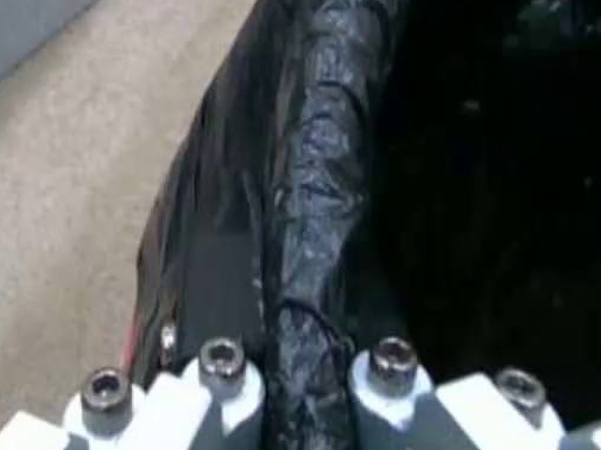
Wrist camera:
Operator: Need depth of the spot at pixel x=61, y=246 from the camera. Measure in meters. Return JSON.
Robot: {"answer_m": 0.484}
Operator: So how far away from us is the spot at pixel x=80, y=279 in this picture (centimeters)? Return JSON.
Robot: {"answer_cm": 47.3}
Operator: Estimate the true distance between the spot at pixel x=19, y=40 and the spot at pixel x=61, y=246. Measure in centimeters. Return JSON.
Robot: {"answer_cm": 18.5}
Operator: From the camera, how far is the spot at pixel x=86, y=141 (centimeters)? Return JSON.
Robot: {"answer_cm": 53.9}
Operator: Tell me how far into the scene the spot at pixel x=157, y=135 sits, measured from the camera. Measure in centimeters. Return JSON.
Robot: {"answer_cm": 55.8}
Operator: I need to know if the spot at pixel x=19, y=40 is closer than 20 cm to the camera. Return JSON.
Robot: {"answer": false}
